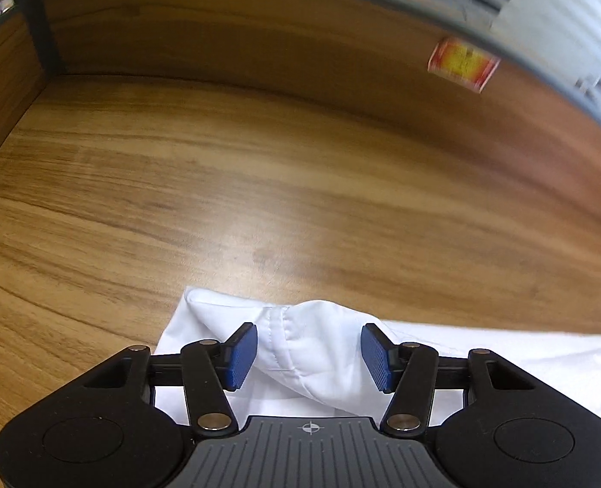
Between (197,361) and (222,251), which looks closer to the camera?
(197,361)

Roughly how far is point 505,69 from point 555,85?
0.198 ft

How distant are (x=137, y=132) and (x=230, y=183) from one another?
118 millimetres

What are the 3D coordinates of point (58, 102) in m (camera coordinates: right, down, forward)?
(-0.296, -0.171, 0.280)

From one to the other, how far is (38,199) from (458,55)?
41.3 centimetres

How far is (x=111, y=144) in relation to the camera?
26.5 cm

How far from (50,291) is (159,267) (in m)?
0.101

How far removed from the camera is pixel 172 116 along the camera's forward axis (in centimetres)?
28.9

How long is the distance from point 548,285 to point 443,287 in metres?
0.150

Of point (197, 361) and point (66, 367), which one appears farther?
point (66, 367)

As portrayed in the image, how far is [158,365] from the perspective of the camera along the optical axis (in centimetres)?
8.7

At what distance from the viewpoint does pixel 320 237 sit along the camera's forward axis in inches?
10.09

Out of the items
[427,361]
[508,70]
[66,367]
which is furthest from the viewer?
[508,70]

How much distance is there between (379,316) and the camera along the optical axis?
9.26 inches

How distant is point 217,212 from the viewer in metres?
0.252

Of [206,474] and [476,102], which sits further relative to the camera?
[476,102]

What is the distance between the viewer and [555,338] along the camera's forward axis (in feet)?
0.746

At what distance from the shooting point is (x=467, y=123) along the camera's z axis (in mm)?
291

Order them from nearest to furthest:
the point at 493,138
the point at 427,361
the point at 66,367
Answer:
the point at 427,361
the point at 66,367
the point at 493,138

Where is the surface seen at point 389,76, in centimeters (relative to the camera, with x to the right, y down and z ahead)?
(8.4, -16.2, 27.2)

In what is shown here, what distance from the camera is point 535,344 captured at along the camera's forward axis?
0.223 meters

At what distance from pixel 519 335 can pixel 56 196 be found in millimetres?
440

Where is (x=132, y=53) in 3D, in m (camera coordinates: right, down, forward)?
(-0.192, -0.214, 0.281)
